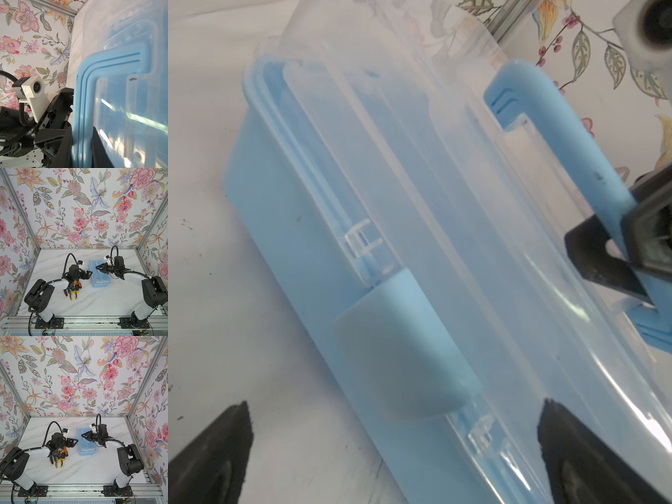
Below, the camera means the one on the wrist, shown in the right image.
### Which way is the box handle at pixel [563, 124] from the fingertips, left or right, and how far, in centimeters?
Right by 5.5 cm.

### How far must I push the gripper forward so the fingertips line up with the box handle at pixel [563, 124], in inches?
Roughly 1.9 in.

